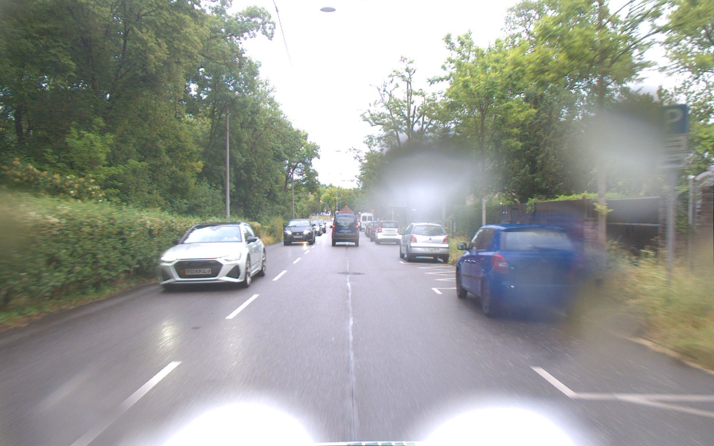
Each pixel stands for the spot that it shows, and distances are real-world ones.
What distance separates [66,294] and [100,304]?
0.72 metres

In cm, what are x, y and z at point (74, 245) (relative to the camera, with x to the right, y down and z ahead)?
(-521, 46, 1086)

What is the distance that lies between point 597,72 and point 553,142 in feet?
60.7

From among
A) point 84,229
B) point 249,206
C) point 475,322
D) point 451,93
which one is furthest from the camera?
point 249,206

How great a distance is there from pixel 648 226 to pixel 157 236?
45.1 feet

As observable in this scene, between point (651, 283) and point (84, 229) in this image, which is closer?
point (651, 283)

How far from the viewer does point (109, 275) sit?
1252 centimetres

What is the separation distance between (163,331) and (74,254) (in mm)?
3687

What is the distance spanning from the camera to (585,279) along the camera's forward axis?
9525 mm

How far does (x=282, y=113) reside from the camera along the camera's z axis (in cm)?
6570

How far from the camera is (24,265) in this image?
9.11m

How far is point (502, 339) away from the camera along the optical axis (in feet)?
26.0

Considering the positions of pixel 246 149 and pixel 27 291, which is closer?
pixel 27 291

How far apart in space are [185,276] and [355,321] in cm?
612

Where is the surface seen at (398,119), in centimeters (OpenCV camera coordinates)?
(282, -751, 4760)

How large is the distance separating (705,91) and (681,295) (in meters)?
27.0

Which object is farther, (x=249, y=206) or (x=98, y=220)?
(x=249, y=206)

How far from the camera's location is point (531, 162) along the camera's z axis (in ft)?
105

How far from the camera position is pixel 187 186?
148 ft

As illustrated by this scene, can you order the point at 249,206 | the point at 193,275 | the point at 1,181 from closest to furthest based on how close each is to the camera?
the point at 193,275 → the point at 1,181 → the point at 249,206

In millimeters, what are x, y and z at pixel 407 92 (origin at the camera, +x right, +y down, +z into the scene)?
(3626, -9768, 48495)

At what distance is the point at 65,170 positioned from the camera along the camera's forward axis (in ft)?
86.8

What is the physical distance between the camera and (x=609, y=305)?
9.42 metres
